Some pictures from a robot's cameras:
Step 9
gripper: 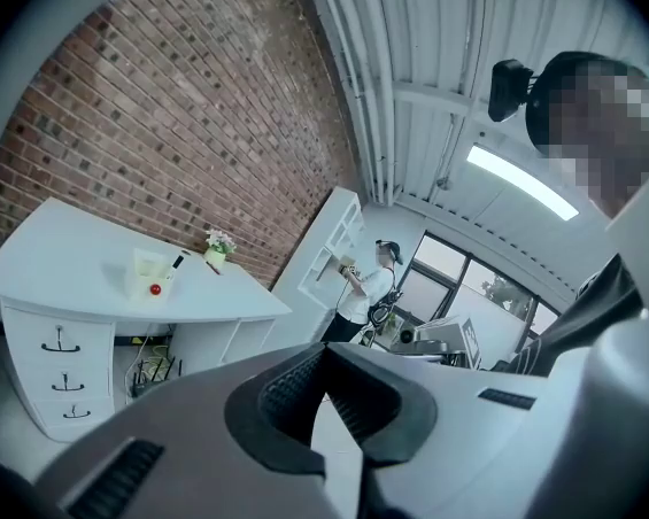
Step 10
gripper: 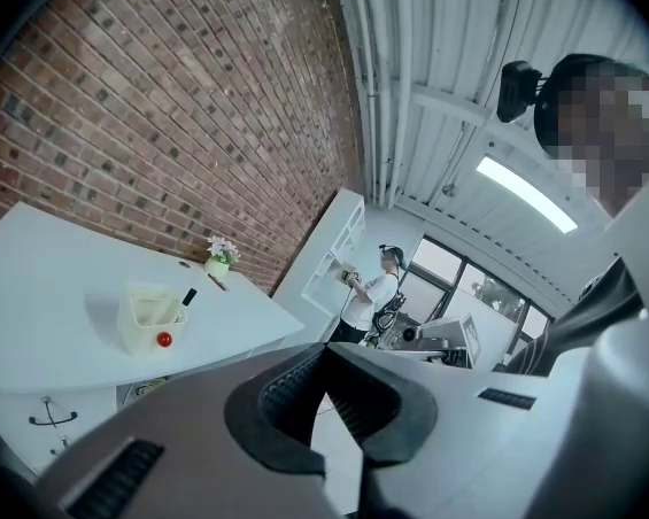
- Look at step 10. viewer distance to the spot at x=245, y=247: 1.1 m
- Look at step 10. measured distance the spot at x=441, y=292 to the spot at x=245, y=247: 3.2 m
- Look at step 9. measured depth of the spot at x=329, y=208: 1.8 m
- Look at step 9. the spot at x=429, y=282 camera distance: 2.8 m
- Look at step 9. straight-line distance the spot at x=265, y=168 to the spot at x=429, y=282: 3.0 m
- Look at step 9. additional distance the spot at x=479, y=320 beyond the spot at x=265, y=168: 1.3 m
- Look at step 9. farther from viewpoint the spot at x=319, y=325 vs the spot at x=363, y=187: the spot at x=363, y=187
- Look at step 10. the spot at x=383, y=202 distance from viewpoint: 2.7 m
